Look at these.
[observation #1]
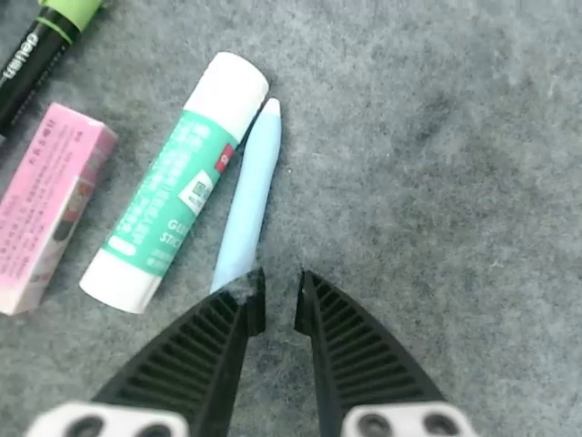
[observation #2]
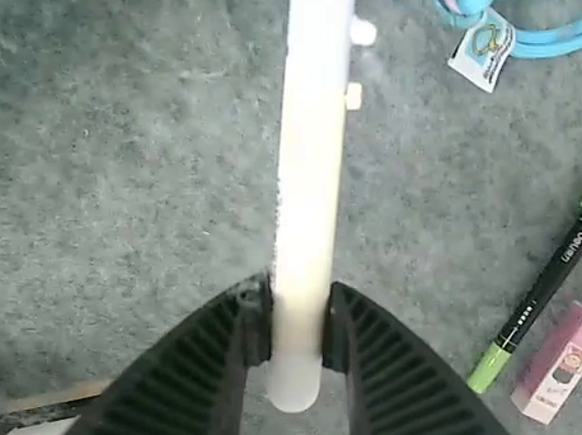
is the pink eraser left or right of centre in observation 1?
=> left
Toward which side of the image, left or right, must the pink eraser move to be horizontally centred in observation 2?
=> left
